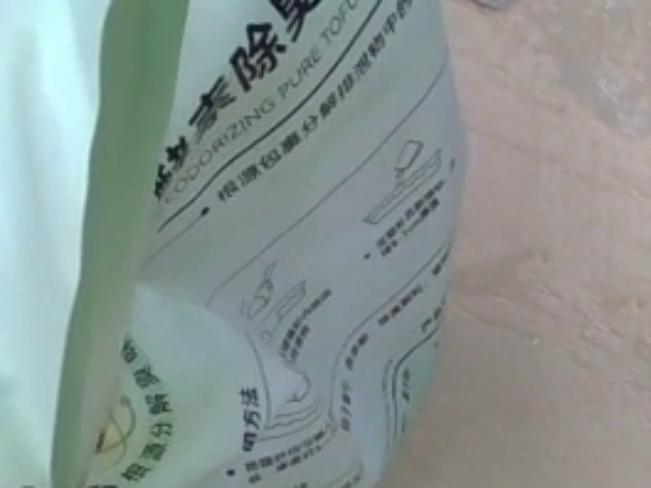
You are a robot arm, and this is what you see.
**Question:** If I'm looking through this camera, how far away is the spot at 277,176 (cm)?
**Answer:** 20.5 centimeters

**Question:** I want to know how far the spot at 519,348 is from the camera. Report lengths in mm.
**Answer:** 371 millimeters

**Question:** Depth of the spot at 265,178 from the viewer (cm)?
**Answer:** 20.2 centimeters

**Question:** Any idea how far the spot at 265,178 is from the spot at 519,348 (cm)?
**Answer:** 19.0 centimeters

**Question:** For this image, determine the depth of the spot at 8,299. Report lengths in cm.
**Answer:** 15.7 centimeters

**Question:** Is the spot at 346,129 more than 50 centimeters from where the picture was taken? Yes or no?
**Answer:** no

